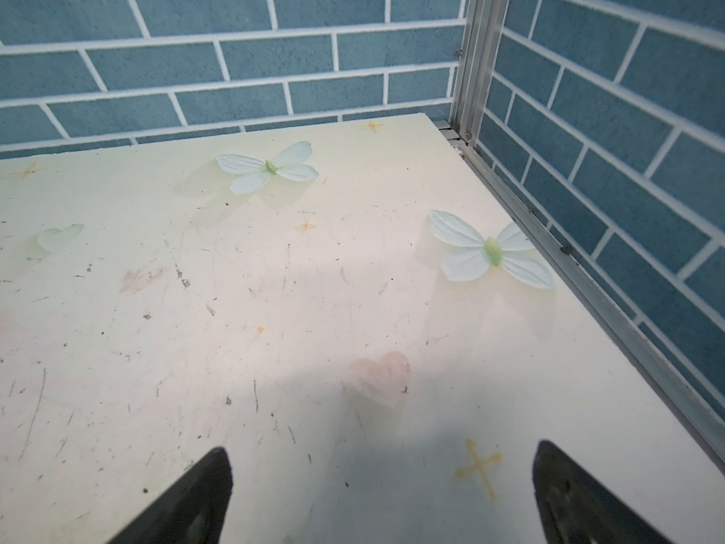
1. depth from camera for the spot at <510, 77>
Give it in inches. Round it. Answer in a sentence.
The spot at <510, 77> appears at a camera distance of 14 in.
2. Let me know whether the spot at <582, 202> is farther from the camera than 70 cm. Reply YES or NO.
NO
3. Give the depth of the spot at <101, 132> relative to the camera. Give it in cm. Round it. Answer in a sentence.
The distance between the lens and the spot at <101, 132> is 38 cm.
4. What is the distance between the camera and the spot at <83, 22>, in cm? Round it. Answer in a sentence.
Along the camera's viewing axis, the spot at <83, 22> is 32 cm out.
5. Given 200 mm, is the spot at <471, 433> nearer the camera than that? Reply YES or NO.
YES
